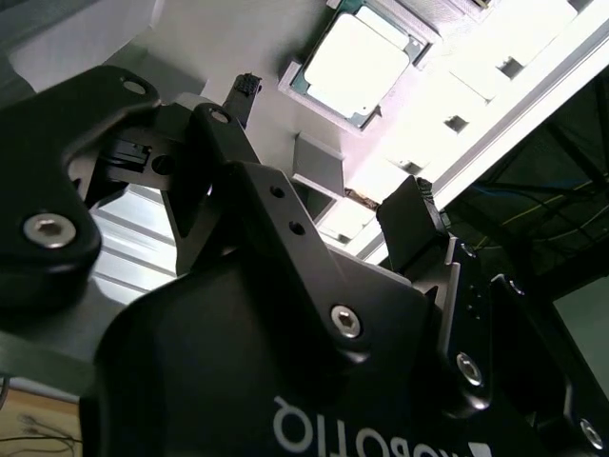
Query: Edge to edge, how wide is the cpu at (367,60) in inches?
Result: My estimate is 1.8 in.
Query: What distance separates the cpu at (367,60) from the camera in inches?
Result: The camera is 7.5 in from the cpu at (367,60).
